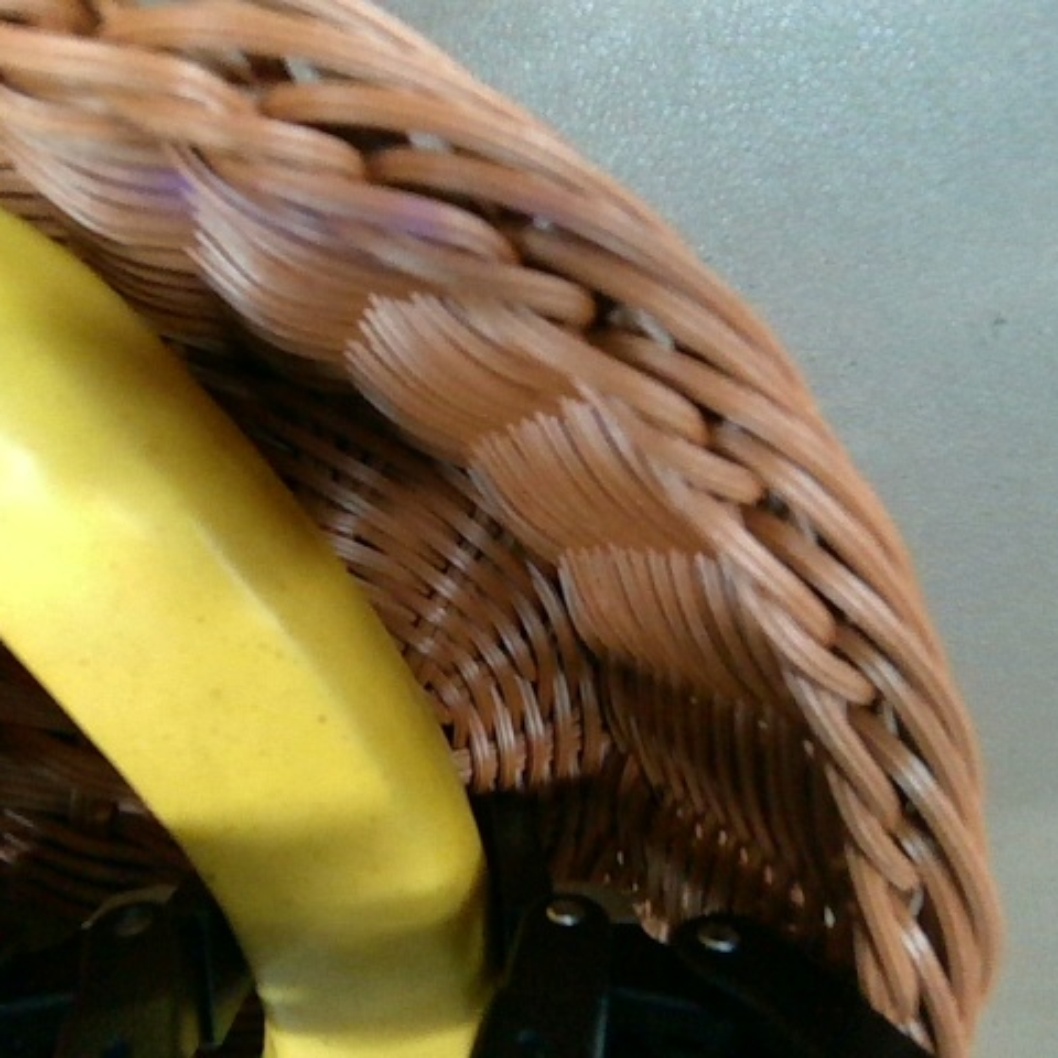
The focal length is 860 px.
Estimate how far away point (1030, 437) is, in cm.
13.9
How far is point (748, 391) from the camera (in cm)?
7.9
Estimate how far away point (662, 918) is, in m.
0.142
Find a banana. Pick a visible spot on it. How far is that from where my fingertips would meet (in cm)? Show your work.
Where the fingertips would meet: pixel (383, 843), depth ≈ 16.4 cm
Banana: pixel (54, 461), depth ≈ 8.4 cm
Forward = object depth - fingertip depth = 8.4 - 16.4 = -8.0 cm
Right of the fingertips ≈ -2.7 cm
Down from the fingertips ≈ -6.7 cm
Total distance = sqrt(forward^2 + right^2 + down^2) = sqrt((-8.0)^2 + (-2.7)^2 + (-6.7)^2) = 10.8 cm
